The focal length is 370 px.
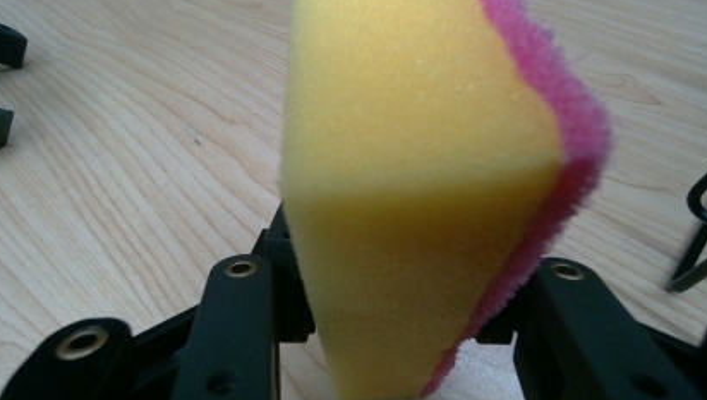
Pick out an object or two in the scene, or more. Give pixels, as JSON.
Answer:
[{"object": "soft yellow-pink sponge", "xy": [417, 163]}]

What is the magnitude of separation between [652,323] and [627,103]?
4.89 inches

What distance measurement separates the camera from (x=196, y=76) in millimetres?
226

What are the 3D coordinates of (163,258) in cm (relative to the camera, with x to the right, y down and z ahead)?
(-7.7, 2.4, 15.0)

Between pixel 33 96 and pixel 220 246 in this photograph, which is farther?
pixel 33 96

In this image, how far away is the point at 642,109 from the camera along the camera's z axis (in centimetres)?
19.5

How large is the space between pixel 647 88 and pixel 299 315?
0.756 feet

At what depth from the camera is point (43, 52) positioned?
250 millimetres

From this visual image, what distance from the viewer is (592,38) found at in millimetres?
236

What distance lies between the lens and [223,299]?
0.215 ft

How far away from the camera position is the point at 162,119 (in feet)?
0.665

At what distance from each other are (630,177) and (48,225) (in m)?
0.260

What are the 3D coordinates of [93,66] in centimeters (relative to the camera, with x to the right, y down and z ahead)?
(-16.8, -8.7, 23.8)

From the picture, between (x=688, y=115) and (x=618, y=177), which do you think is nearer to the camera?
(x=618, y=177)

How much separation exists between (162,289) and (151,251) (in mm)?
19

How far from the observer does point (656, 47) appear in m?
0.228

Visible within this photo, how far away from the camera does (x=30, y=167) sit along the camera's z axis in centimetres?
18.4

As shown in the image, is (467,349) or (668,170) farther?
(668,170)
